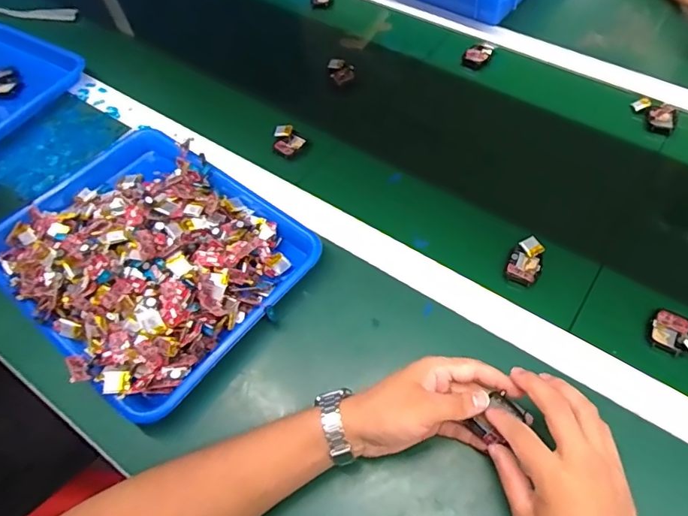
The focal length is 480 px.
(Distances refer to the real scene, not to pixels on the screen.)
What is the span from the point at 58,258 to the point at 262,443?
30.2 centimetres

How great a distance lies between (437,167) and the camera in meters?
0.83

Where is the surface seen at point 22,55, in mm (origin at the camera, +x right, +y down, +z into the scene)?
(-486, -311, 798)

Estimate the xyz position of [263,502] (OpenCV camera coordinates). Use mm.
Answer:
(-62, 194, 398)

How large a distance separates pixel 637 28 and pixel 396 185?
449mm

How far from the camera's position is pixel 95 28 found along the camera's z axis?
4.569 ft

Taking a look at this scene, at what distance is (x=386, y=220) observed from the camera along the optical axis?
0.59 meters

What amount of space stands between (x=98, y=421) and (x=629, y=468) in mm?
594

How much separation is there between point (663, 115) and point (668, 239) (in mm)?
392

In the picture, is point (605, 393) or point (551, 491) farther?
point (605, 393)

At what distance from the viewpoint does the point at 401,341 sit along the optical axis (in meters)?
0.49

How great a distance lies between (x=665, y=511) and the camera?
387 millimetres

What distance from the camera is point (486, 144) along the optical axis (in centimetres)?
79.0

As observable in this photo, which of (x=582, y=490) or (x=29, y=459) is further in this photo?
(x=29, y=459)

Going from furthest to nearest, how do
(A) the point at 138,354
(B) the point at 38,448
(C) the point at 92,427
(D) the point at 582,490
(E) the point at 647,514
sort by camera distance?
(B) the point at 38,448
(C) the point at 92,427
(A) the point at 138,354
(E) the point at 647,514
(D) the point at 582,490

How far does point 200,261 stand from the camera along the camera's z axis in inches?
20.18

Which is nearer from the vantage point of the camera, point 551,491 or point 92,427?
point 551,491

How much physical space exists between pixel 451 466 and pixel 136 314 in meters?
0.33

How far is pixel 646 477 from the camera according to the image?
15.80 inches

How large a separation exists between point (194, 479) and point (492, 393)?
244 millimetres

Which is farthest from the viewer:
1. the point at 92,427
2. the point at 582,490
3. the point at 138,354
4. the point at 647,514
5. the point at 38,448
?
the point at 38,448

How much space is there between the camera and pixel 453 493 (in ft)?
1.33

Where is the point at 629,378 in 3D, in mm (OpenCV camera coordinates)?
(275, 116, 433)
